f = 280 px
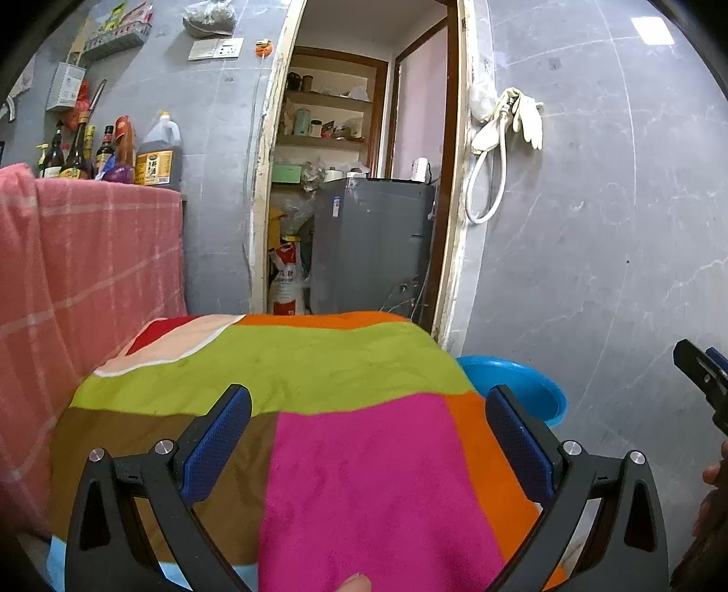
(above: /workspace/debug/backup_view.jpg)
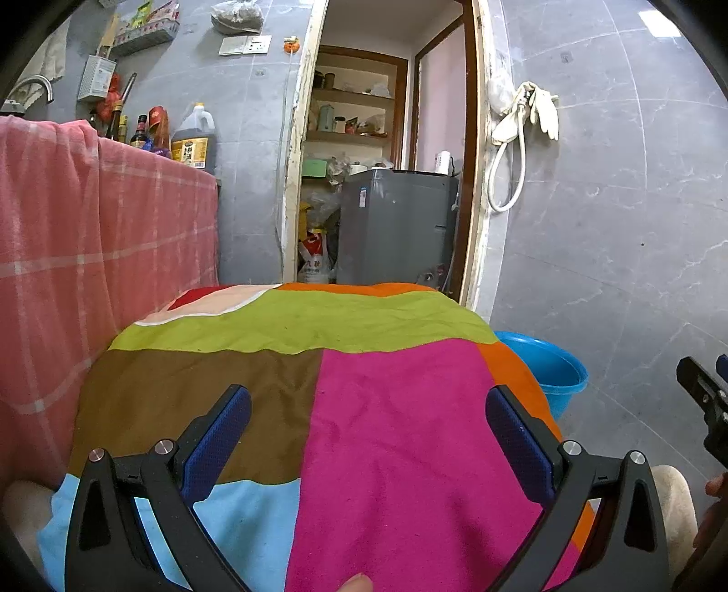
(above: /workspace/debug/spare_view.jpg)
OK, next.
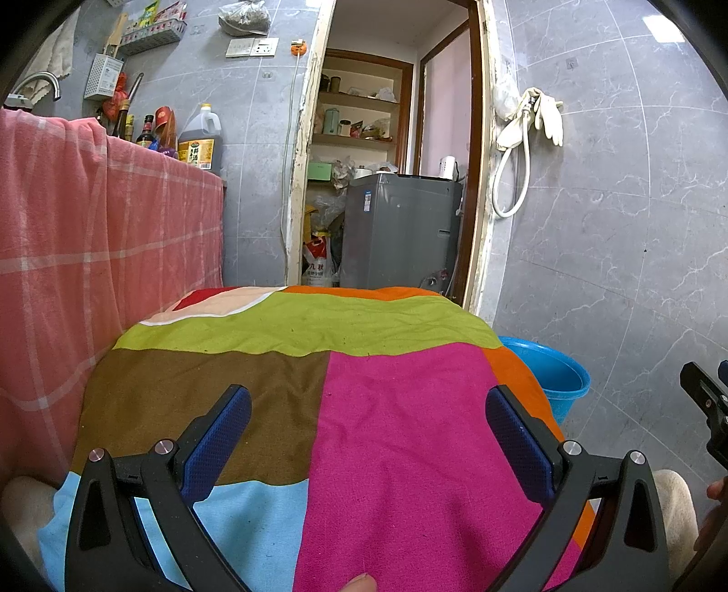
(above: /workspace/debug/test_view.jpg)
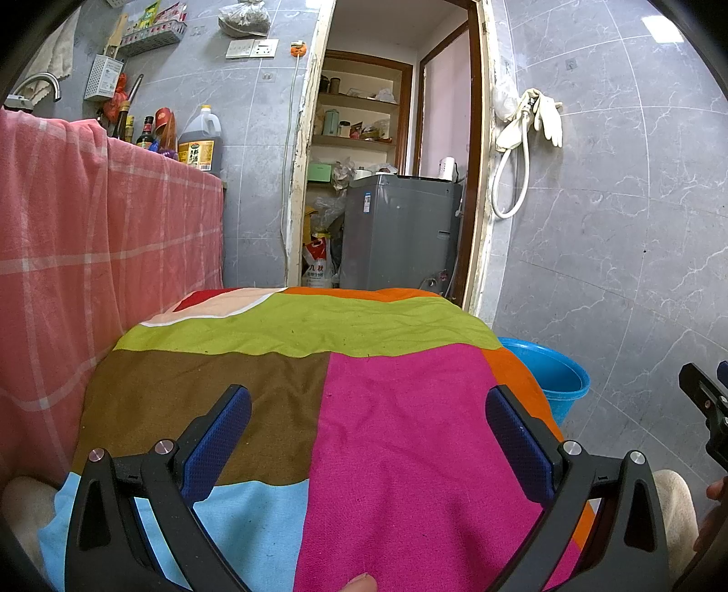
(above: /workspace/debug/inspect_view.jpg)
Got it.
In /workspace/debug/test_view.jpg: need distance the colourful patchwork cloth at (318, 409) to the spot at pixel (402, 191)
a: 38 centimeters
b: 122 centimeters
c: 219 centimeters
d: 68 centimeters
b: 122 centimeters
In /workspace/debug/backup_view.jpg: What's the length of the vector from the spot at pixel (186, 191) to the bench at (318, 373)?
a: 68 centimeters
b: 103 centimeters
a: 68 centimeters
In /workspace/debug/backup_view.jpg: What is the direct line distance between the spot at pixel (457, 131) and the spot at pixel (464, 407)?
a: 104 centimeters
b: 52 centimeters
a: 104 centimeters
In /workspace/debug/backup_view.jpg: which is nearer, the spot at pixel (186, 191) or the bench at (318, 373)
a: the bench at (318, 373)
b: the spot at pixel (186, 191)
a: the bench at (318, 373)
